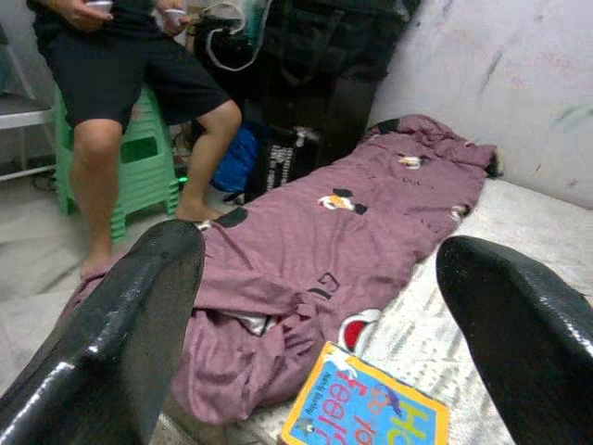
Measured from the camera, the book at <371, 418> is 18 inches away.
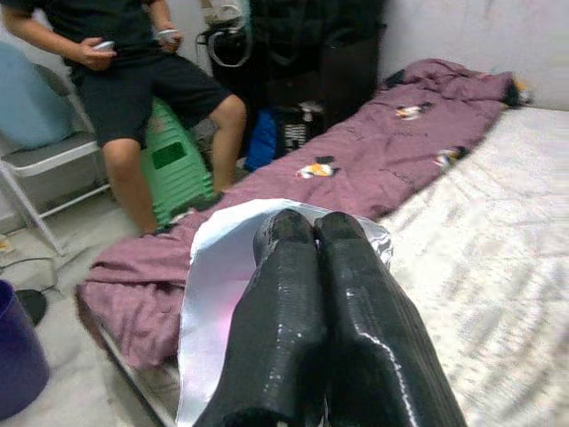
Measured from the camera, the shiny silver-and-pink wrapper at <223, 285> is 4 inches away.
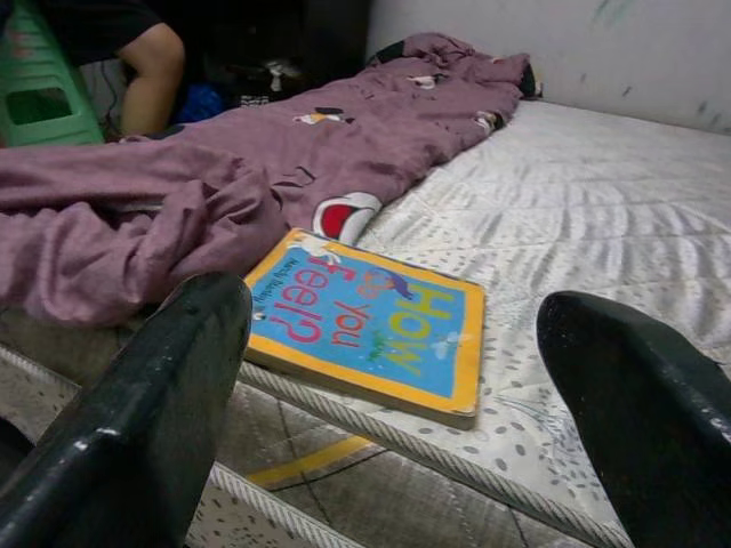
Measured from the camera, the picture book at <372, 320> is 14 inches away.
